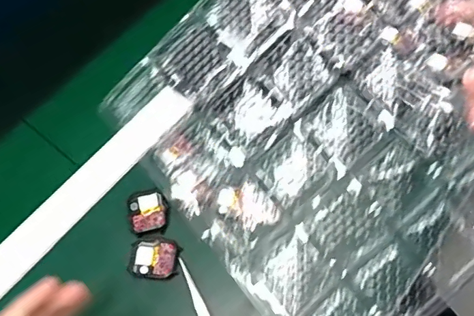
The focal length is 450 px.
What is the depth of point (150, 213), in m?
0.450
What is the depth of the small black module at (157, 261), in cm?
43.6
